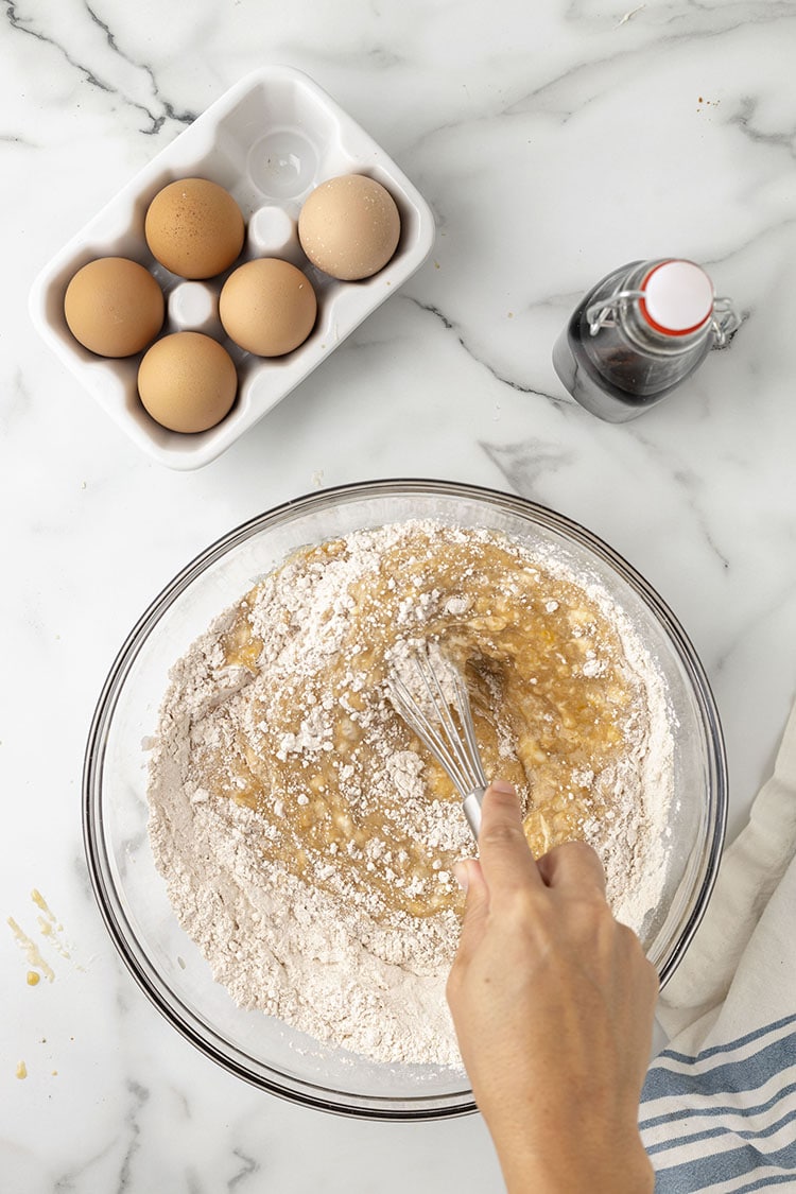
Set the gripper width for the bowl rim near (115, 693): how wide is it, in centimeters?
27.4 centimeters
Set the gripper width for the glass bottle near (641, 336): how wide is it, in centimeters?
5.3 centimeters
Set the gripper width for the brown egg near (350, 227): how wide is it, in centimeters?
4.3 centimeters
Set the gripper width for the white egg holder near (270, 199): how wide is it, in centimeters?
11.3 centimeters
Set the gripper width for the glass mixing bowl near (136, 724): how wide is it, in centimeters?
27.7 centimeters
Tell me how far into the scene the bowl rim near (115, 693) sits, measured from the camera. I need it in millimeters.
601 millimeters
